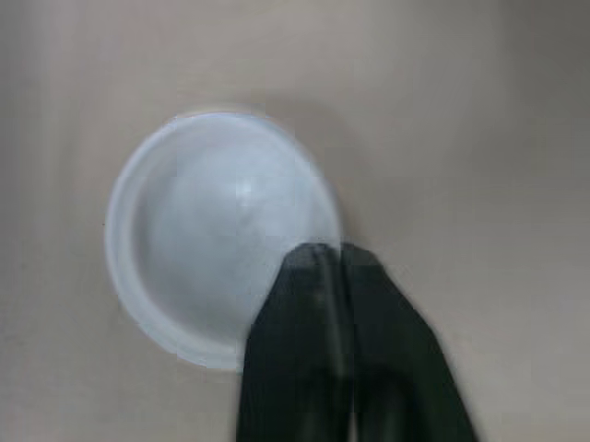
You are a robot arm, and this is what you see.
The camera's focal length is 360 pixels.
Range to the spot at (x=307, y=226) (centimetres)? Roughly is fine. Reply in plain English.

Looking through the camera, the spot at (x=307, y=226) is about 10 cm away.

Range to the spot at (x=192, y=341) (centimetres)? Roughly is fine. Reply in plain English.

Looking through the camera, the spot at (x=192, y=341) is about 10 cm away.

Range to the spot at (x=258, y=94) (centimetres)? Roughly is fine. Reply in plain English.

Looking through the camera, the spot at (x=258, y=94) is about 10 cm away.

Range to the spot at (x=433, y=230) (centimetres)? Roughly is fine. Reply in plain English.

Looking through the camera, the spot at (x=433, y=230) is about 10 cm away.

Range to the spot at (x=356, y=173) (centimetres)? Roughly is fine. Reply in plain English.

Looking through the camera, the spot at (x=356, y=173) is about 10 cm away.

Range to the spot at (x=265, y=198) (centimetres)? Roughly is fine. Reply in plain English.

Looking through the camera, the spot at (x=265, y=198) is about 11 cm away.

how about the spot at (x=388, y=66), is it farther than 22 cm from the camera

no

